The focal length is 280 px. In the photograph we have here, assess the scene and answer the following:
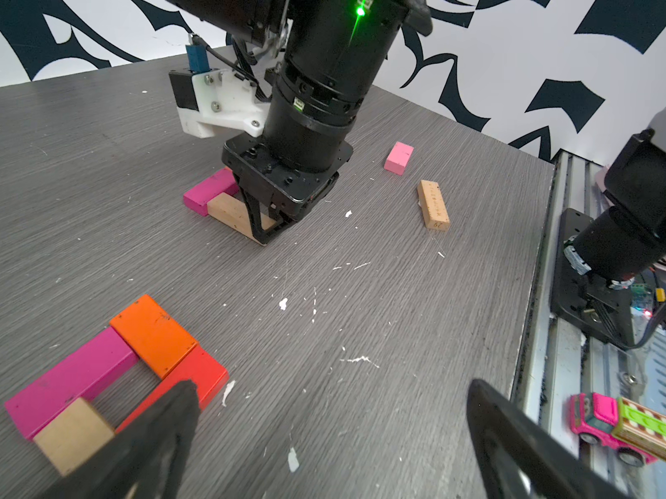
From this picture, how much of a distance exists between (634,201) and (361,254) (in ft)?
0.853

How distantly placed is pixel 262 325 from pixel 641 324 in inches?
15.05

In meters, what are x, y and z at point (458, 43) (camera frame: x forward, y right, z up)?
(0.550, 0.248, 0.385)

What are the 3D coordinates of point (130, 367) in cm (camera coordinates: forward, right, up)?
(19.5, -14.3, -7.8)

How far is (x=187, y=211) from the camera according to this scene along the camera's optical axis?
29.5 cm

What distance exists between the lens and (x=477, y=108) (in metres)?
0.593

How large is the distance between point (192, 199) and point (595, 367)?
1.362 feet

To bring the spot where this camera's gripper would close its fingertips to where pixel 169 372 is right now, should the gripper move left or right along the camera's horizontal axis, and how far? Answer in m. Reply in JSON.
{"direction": "left", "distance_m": 0.108}

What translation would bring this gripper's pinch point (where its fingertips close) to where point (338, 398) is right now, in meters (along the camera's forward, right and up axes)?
(0.114, 0.007, -0.056)

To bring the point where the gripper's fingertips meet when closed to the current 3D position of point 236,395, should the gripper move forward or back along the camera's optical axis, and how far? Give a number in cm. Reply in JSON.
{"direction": "forward", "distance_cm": 10.2}

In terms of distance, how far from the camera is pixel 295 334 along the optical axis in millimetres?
234

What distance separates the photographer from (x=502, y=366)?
0.251m

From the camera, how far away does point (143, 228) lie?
271 millimetres

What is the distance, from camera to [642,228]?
0.900 ft

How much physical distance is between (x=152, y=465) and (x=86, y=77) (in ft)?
1.941

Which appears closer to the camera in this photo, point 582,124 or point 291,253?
point 291,253

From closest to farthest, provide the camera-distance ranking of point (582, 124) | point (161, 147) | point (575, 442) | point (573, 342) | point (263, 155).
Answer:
point (263, 155) < point (575, 442) < point (573, 342) < point (161, 147) < point (582, 124)

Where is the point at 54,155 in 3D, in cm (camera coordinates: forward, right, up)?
(31.1, -32.5, 10.2)

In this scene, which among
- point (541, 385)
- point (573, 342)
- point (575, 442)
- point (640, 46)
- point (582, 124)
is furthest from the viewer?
point (582, 124)

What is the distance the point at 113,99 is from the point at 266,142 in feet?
1.256

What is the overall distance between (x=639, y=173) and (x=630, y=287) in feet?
0.433

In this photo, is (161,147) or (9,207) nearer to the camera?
(9,207)

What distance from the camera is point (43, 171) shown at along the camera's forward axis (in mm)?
293

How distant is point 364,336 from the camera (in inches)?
9.62

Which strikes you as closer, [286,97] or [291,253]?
[286,97]

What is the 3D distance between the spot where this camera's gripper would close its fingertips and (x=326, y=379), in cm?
12.9

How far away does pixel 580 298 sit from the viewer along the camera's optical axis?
30.3cm
